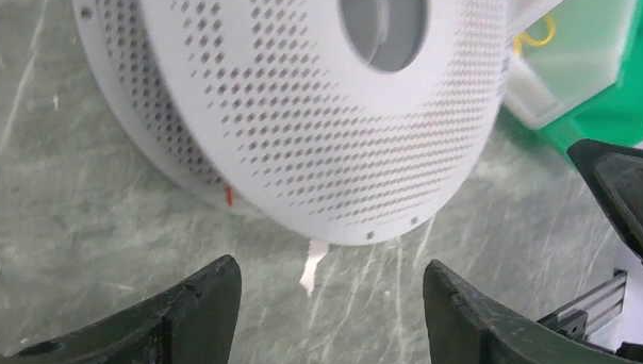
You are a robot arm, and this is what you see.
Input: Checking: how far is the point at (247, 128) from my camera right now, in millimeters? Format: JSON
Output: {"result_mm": 151}
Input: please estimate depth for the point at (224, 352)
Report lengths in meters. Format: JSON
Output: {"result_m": 0.129}
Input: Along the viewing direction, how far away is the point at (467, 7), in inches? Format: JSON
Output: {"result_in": 8.7}
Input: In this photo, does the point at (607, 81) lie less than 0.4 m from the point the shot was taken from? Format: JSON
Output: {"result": true}
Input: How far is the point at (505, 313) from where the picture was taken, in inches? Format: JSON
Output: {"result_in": 3.7}
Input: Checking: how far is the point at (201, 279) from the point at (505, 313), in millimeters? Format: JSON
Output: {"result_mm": 74}
